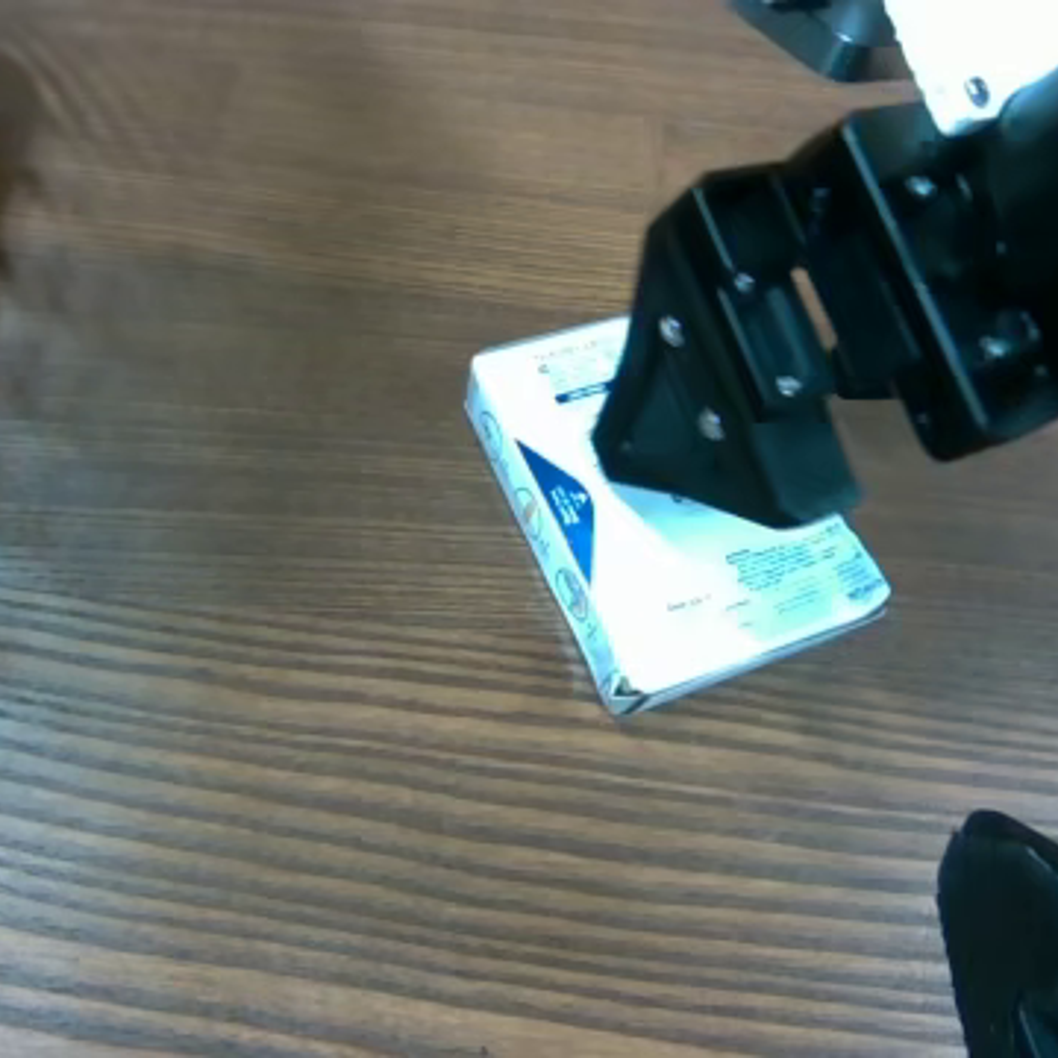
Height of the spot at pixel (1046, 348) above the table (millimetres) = 115
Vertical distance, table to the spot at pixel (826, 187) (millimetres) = 124
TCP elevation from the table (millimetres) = 141
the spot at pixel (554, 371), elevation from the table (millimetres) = 25
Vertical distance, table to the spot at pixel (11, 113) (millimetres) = 0
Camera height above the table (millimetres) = 240
